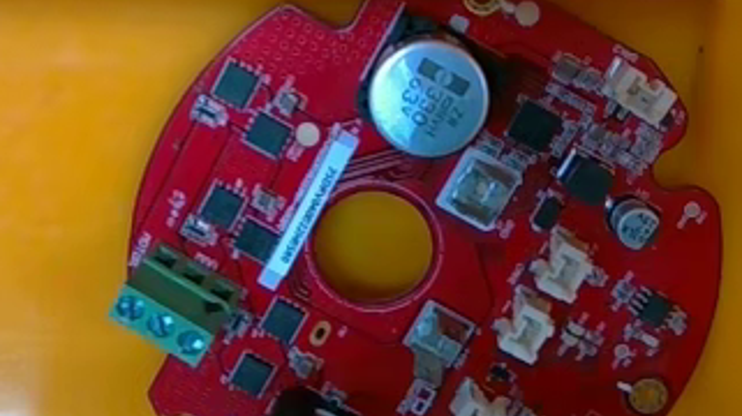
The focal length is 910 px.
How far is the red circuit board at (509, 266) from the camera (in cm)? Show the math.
Physical span ~ 7.9 cm
Edges: (206, 266), (720, 266)
Apparent span = 720 - 206 = 514 px
Depth = focal length * physical span / apparent span = 910 * 7.9 / 514 = 14.0 cm
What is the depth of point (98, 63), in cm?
13.7
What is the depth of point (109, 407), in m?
0.15
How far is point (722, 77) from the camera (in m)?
0.14
